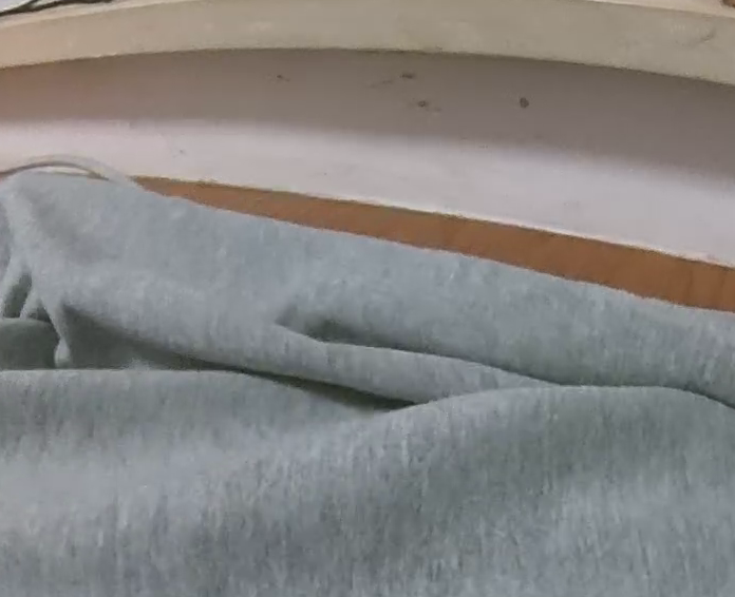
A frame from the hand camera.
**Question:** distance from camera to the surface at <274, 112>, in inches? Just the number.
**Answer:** 16.4

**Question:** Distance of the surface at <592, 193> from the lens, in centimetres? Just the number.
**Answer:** 33.5

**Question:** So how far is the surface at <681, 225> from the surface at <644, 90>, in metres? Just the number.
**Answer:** 0.060

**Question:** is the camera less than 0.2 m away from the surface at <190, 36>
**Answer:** no

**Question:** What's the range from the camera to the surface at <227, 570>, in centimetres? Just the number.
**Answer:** 15.2

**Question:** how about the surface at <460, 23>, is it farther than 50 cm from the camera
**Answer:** no

